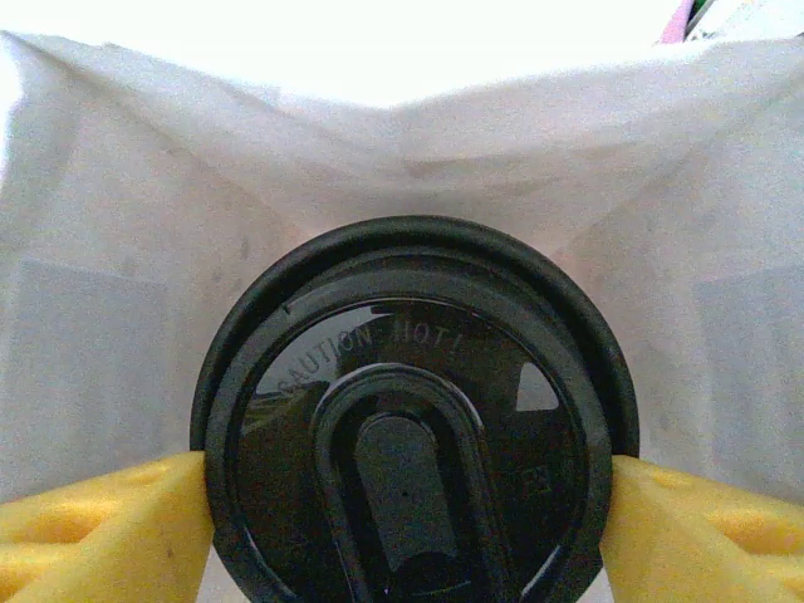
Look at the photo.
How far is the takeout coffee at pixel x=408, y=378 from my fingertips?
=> 0.025 m
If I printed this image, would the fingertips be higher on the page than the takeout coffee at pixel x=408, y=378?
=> no
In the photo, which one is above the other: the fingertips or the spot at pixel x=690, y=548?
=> the fingertips
